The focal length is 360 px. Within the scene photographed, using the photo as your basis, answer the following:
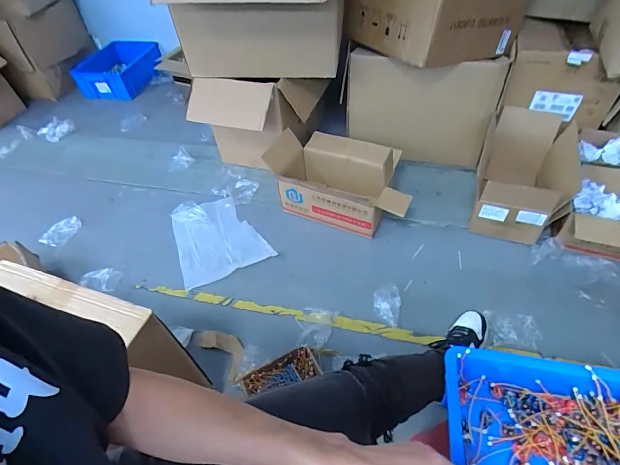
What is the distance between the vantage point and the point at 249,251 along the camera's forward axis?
1279mm

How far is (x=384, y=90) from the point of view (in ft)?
4.283

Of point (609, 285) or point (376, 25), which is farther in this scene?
point (376, 25)

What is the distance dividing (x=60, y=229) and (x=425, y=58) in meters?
1.476

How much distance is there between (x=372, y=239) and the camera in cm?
129.2

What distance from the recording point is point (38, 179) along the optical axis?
1.749 m

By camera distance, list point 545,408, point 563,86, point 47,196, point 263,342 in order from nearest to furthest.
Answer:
point 545,408 → point 263,342 → point 563,86 → point 47,196

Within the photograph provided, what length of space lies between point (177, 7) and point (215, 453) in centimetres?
120.5

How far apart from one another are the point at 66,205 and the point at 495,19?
1.881 meters

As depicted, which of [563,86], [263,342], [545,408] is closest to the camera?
[545,408]

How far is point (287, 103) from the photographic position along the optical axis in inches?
53.45

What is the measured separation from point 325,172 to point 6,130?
1.651 meters

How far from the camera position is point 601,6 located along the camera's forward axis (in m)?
1.141

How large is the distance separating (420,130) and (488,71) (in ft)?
1.101

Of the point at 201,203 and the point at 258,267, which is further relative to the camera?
the point at 201,203

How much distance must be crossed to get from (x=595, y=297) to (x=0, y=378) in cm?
136.7

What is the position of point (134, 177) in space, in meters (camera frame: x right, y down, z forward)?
(-0.821, -0.255, 1.685)

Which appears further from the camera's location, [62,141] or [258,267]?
[62,141]

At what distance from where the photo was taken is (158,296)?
1.216 m

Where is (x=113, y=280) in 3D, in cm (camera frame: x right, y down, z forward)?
(-67.9, 16.5, 124.4)

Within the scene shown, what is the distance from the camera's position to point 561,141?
1.291 m

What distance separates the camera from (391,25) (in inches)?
45.80

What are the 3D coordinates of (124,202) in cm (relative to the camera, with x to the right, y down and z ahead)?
(-82.0, -13.2, 159.4)
